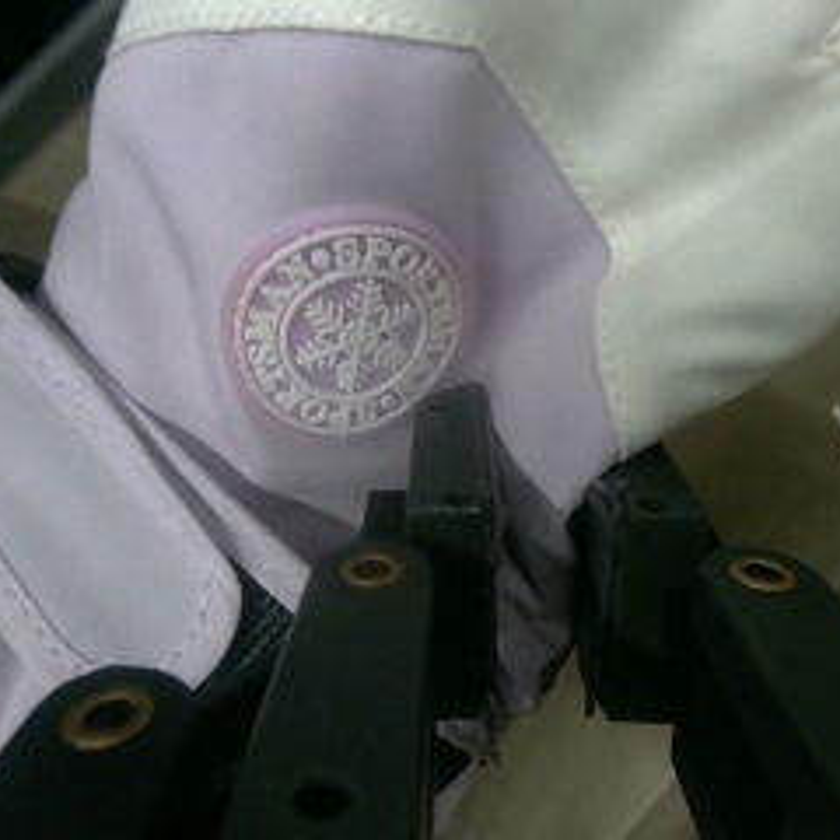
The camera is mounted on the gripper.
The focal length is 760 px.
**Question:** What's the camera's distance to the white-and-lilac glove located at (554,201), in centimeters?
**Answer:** About 8.8 centimeters.

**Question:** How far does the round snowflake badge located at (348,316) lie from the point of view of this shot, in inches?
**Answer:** Looks like 3.5 inches.

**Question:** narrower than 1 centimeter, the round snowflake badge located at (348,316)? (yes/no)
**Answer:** no

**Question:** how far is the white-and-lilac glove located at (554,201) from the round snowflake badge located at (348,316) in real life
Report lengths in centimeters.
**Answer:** The distance is about 2.7 centimeters.

